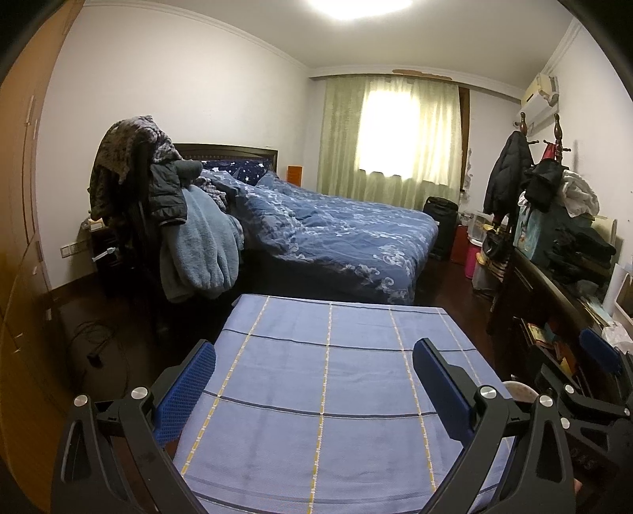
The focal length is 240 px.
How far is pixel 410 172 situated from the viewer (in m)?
2.841

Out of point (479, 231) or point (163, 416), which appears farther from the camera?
point (479, 231)

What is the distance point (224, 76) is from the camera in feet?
5.956

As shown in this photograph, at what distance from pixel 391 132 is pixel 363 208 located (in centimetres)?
170.9

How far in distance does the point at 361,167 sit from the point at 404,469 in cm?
346.0

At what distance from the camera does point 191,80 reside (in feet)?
5.010

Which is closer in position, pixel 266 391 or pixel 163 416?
pixel 163 416

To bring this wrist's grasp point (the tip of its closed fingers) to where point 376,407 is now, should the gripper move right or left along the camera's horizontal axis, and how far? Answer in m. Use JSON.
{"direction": "right", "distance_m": 0.100}

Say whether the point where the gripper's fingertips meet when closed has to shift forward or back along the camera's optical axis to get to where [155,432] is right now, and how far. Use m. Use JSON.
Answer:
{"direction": "back", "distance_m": 0.075}

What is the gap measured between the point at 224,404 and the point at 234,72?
294.4 cm

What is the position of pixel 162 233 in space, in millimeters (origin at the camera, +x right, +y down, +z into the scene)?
(-434, -111, 602)

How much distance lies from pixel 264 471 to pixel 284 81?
370.0 centimetres

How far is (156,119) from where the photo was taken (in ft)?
4.732

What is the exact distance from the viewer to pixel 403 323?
0.554 m

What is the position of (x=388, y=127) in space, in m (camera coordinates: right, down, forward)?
(1.038, -1.957, 2.761)

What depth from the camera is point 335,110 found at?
9.888 ft

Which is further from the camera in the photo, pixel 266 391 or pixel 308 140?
pixel 308 140

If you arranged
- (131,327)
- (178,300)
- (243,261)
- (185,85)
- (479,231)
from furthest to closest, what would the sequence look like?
1. (479,231)
2. (185,85)
3. (131,327)
4. (243,261)
5. (178,300)

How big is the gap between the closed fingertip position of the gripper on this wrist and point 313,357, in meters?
0.320

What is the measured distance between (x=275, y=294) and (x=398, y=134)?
2.941 m

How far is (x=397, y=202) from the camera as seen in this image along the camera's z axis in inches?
120.50

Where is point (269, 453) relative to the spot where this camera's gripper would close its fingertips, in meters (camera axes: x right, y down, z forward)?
(-0.054, 0.195, 0.110)

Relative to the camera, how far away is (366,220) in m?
1.373

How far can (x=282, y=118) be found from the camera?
2.818 m

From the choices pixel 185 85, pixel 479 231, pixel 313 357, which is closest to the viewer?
pixel 313 357

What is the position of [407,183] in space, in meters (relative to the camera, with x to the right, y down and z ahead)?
(1.266, -1.176, 2.910)

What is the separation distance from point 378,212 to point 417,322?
1.365 meters
